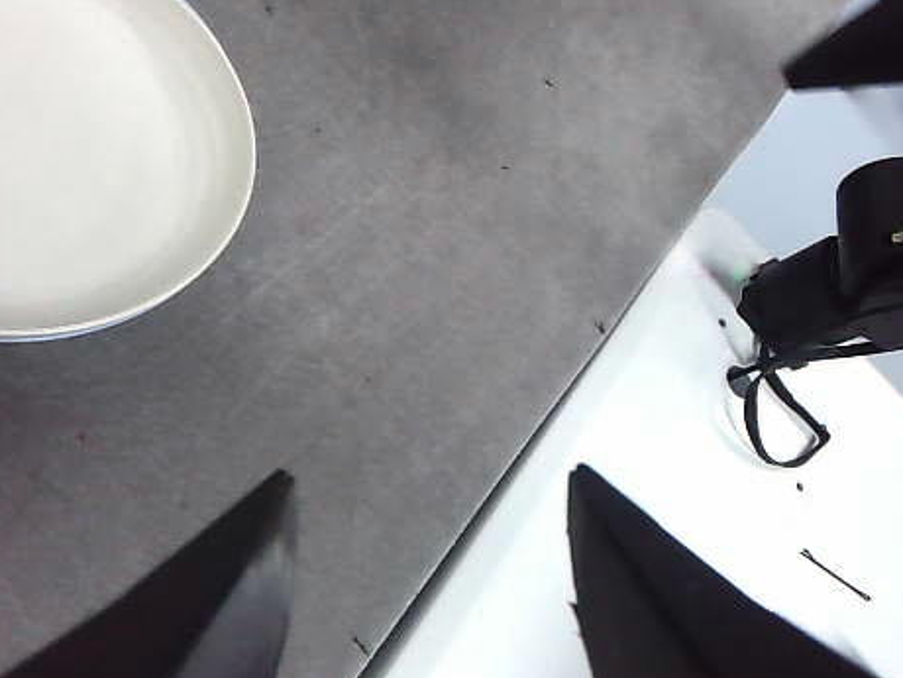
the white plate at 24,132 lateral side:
left
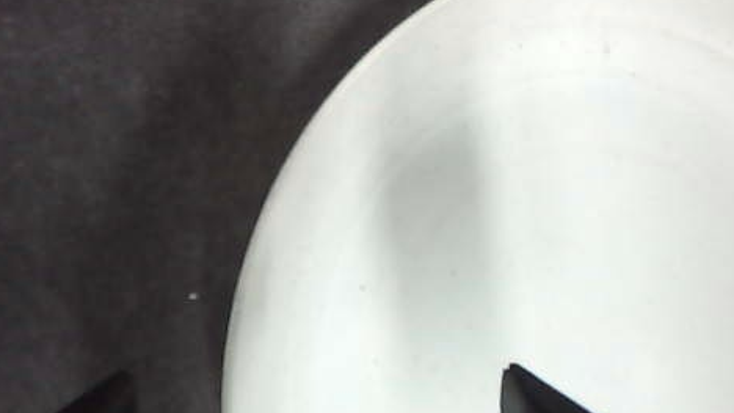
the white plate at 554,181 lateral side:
right
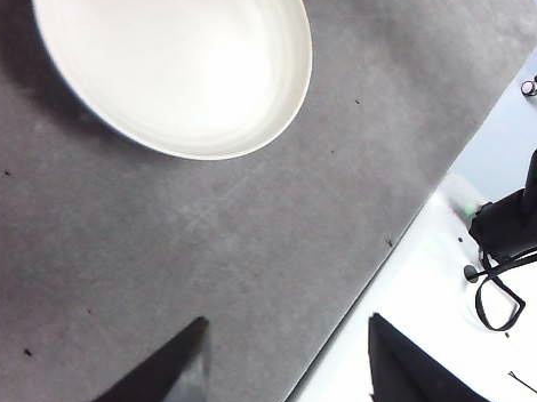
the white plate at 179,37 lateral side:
left
